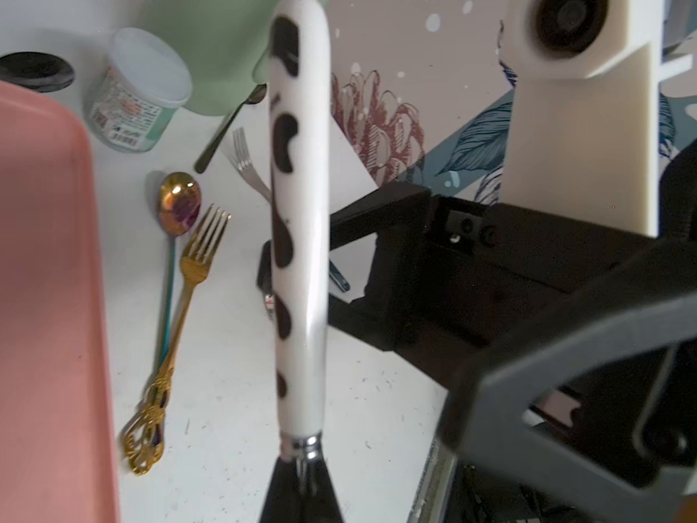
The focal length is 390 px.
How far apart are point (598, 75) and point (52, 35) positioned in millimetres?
412

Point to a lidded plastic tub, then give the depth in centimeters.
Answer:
[141,89], 28.3 centimeters

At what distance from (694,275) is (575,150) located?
0.189 ft

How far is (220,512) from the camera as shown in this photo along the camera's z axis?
0.254m

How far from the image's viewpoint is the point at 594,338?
0.256ft

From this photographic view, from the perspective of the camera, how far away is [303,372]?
0.077 m

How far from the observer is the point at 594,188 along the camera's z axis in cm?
13.6

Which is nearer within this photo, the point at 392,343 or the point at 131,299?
the point at 392,343

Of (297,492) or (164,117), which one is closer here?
(297,492)

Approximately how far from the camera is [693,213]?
0.571 ft

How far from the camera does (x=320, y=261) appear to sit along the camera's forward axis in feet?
0.247

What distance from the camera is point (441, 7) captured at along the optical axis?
615 mm

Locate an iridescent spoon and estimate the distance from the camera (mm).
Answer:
(179,204), 324 mm

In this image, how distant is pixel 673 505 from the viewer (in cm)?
10.2

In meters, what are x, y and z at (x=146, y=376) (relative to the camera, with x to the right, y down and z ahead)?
(-0.141, 0.074, 0.255)

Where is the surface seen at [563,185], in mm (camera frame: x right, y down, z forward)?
(73, -25, 143)

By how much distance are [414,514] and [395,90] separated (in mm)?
588

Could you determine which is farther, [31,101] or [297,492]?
[31,101]

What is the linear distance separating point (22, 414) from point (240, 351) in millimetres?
154
